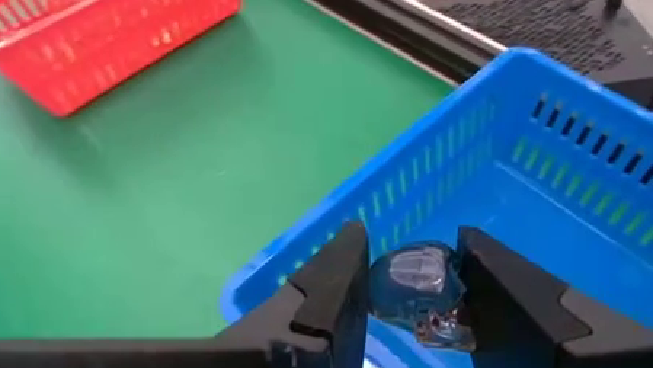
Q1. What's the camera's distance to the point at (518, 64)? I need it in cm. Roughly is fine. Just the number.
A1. 18

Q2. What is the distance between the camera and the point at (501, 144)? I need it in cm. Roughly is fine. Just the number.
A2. 21

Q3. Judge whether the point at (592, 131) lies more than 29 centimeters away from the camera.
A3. No.

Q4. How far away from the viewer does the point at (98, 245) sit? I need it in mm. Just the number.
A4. 217

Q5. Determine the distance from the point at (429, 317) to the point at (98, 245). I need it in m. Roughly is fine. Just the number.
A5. 0.18

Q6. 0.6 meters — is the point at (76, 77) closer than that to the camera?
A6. Yes.

